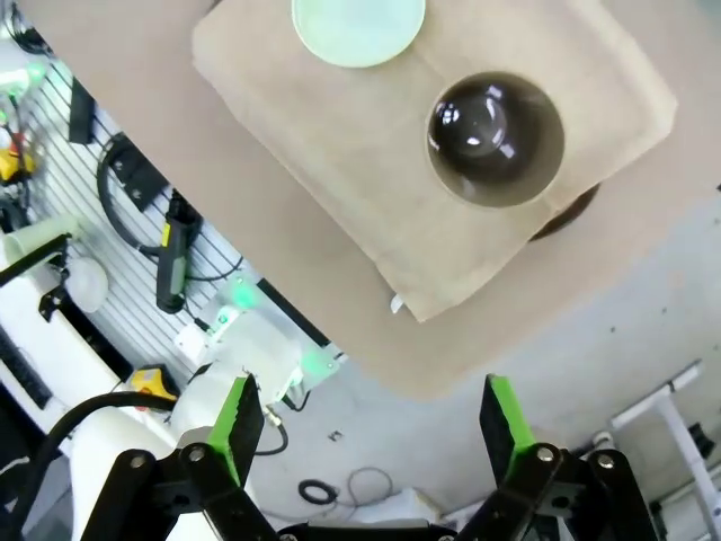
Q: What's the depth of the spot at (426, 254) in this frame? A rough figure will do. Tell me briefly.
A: The depth is 16 inches.
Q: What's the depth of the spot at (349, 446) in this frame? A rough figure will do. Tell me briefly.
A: The depth is 71 inches.
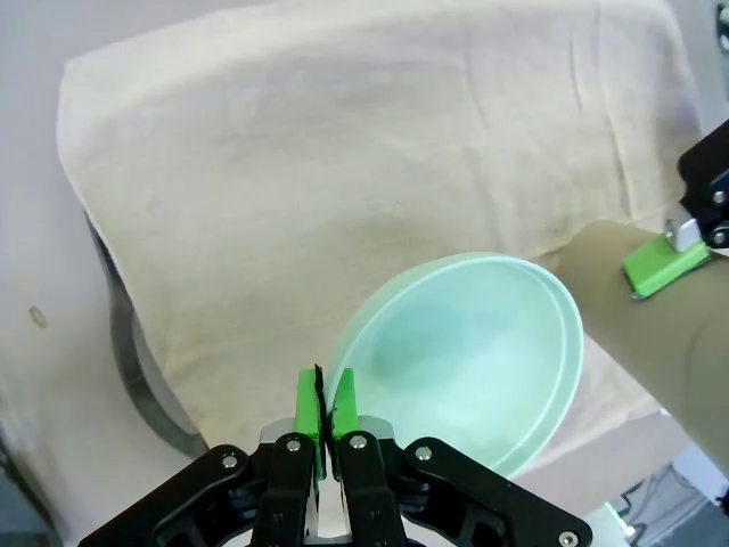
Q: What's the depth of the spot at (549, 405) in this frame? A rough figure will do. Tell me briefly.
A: The depth is 7 inches.
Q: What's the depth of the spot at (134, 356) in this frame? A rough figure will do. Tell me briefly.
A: The depth is 8 inches.
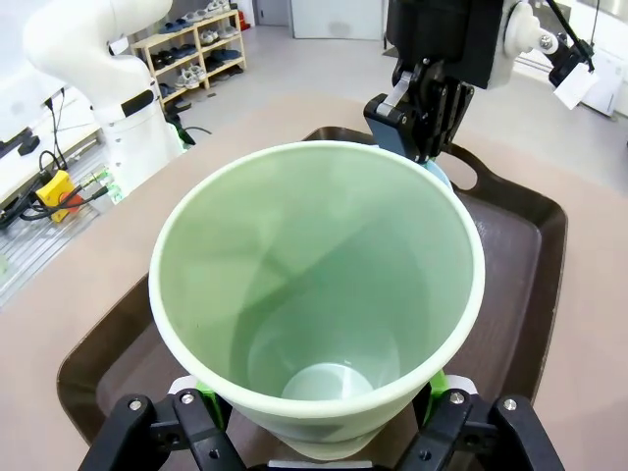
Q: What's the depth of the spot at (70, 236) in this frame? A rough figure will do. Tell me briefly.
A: The depth is 22 inches.
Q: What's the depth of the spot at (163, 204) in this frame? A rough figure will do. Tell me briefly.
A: The depth is 14 inches.
